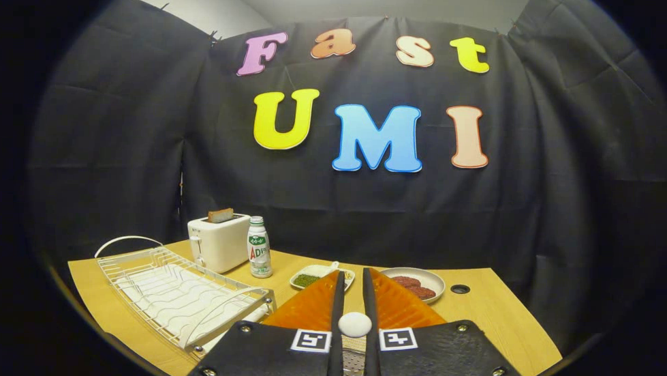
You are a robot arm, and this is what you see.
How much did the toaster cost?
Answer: Can't tell from the photo.
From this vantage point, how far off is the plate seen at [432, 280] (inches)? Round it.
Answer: 21
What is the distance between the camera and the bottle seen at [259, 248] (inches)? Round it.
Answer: 22
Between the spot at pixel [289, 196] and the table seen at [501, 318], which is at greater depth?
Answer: spot at pixel [289, 196]
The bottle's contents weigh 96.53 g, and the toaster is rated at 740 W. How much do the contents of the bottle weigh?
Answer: The bottle's contents weigh 96.53 g.
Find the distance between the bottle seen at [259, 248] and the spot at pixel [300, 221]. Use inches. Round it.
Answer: 14
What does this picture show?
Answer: A gripper with orange fingers faces a wooden table holding a wire dish rack, a toaster, a bottle and plates of food, with colourful letters on a black curtain behind.
